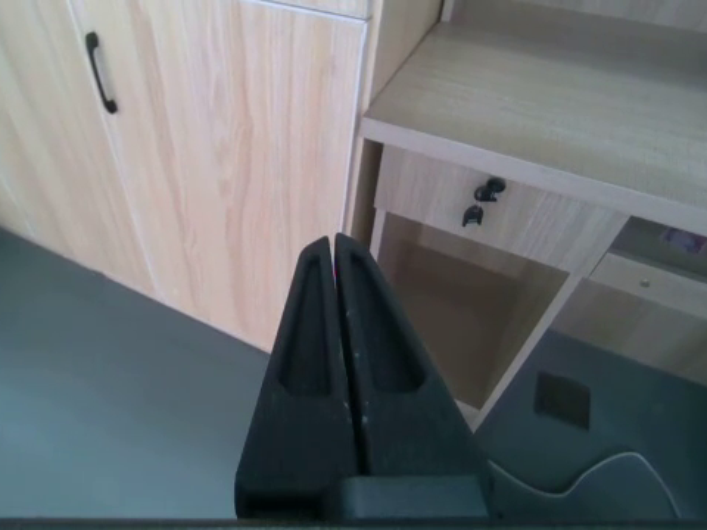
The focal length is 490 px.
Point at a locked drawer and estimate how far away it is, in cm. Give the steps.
Location: (551, 228)
Opposite edges: (379, 179), (606, 245)
Apparent size = sqrt((606 - 379)^2 + (245 - 179)^2) = 236 px
Actual size ≈ 25.4 cm
Distance = focal length * actual size / apparent size = 490 * 25.4 / 236 = 52.7 cm
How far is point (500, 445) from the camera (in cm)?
90.6
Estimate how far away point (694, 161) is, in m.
0.49
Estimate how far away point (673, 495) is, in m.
0.86
